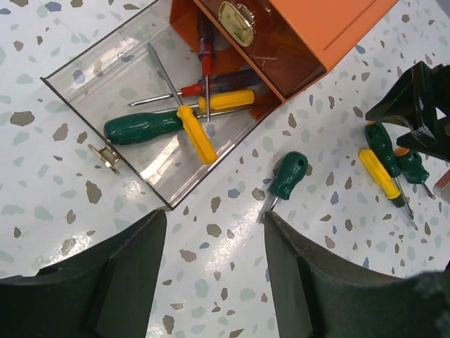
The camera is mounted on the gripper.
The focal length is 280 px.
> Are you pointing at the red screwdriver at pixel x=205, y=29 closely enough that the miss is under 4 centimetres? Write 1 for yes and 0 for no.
1
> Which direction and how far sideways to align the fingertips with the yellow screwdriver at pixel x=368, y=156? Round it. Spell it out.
right: twenty-one centimetres
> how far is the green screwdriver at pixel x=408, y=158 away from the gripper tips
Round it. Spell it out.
thirty-six centimetres
